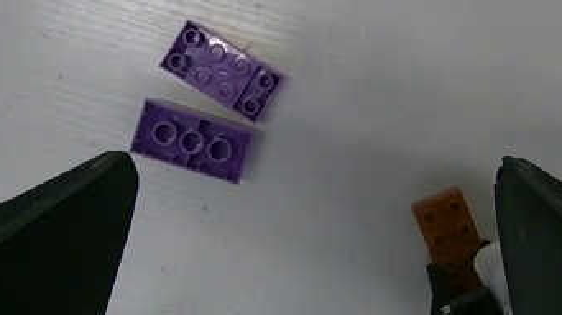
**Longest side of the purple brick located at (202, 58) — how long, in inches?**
about 2.5 in

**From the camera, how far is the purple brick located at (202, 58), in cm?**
about 36.2 cm

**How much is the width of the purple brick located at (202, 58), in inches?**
about 1.2 in

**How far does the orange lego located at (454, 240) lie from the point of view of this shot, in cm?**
about 38.6 cm

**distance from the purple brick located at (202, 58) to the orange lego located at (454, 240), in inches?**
about 7.2 in

